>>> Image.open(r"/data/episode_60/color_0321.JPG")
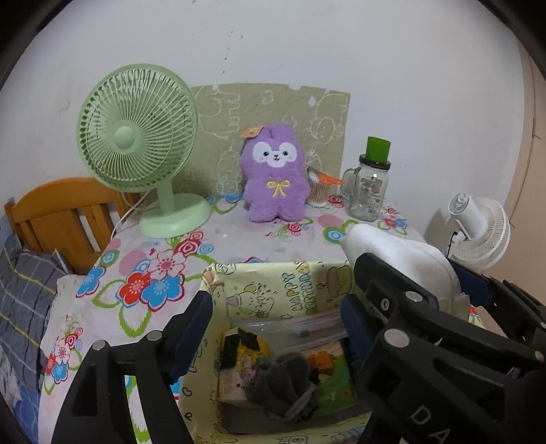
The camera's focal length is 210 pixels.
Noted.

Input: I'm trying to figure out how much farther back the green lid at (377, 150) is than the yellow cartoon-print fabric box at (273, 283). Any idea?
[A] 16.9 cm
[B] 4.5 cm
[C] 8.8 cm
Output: A
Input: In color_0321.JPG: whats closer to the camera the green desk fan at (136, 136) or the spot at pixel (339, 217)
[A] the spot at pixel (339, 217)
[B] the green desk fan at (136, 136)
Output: B
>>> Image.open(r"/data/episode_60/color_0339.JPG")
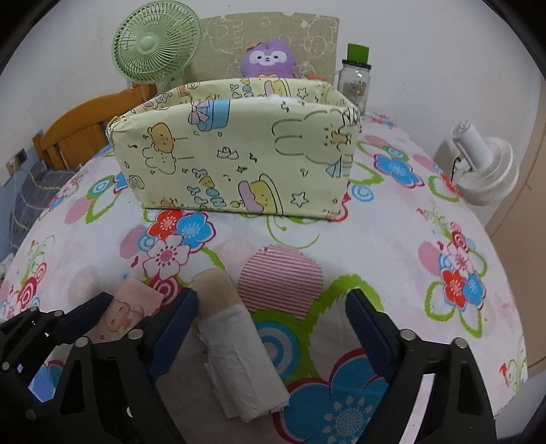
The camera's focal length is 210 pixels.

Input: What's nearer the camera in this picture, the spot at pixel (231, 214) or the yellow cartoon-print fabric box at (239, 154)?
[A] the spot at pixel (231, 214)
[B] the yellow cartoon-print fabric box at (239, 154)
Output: B
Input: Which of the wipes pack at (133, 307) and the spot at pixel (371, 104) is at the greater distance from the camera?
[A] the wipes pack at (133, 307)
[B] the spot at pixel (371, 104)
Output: B
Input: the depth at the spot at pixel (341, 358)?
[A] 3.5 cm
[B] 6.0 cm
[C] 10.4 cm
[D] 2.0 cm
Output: C
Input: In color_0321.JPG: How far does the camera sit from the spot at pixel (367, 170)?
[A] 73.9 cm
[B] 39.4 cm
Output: B
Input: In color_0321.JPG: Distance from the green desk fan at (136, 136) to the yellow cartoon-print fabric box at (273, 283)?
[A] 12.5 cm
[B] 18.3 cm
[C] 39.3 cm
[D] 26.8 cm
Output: D
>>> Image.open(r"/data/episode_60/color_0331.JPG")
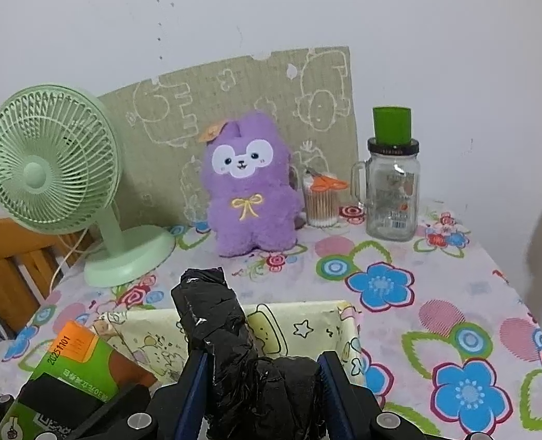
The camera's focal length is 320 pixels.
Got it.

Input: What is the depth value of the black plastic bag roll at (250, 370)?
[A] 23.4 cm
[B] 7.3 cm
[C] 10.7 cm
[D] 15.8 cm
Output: C
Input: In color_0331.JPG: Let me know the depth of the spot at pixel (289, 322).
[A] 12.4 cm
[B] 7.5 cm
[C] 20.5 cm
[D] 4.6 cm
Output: C
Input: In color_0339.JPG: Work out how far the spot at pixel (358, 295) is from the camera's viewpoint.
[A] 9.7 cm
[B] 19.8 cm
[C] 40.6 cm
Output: A
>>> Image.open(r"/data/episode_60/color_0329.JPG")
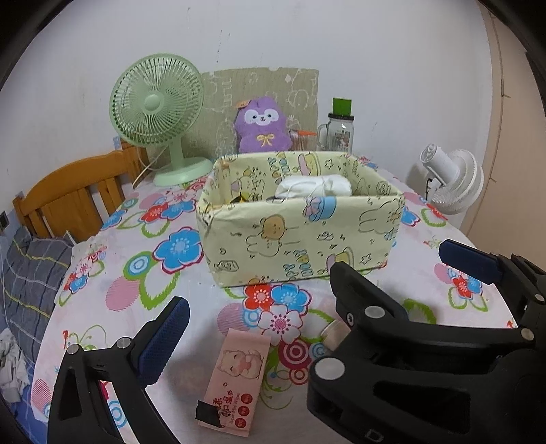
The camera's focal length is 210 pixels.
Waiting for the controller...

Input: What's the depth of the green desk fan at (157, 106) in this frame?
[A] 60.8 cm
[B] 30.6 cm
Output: B
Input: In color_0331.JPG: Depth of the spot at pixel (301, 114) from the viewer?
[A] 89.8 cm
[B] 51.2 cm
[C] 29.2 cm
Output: B
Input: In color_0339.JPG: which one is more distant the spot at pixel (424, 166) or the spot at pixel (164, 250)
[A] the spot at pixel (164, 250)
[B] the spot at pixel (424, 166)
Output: B
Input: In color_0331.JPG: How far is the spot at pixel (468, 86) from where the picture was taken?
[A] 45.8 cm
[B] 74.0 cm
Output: A
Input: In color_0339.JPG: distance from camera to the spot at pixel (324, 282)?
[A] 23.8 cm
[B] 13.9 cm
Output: B
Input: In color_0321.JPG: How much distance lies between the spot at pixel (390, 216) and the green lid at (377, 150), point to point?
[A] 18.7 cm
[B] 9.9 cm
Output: A
